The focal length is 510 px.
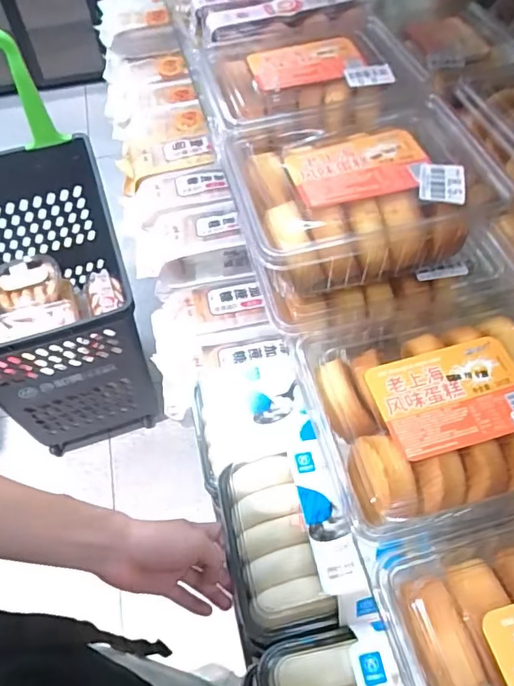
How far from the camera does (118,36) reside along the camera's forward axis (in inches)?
52.76

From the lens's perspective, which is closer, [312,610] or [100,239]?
[312,610]

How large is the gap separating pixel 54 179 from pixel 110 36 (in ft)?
1.426

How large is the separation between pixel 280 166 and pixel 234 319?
462 mm

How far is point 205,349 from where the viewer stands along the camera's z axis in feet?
2.606

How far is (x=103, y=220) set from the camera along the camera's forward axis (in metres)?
1.363

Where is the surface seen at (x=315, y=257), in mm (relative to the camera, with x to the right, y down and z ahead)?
(38, -55, 332)

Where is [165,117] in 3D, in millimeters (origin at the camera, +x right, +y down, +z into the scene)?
(-200, -494, 1129)

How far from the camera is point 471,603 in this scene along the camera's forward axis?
268 millimetres

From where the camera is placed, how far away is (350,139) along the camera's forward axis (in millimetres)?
415

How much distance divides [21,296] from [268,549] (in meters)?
1.046

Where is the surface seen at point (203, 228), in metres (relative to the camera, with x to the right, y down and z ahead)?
(-0.092, -0.195, 0.875)

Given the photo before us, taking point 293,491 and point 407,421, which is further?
point 293,491

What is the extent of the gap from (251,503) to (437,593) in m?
0.216

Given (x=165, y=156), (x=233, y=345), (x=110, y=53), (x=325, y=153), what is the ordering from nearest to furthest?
1. (x=325, y=153)
2. (x=233, y=345)
3. (x=165, y=156)
4. (x=110, y=53)

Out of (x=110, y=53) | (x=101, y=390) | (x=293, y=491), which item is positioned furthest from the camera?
(x=110, y=53)

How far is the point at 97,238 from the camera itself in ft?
4.605

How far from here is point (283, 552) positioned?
0.437 m

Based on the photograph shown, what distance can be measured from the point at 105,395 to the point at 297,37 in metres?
0.933

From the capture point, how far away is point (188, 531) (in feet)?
1.386

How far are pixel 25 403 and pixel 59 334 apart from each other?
25.6 centimetres

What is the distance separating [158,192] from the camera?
0.938 meters
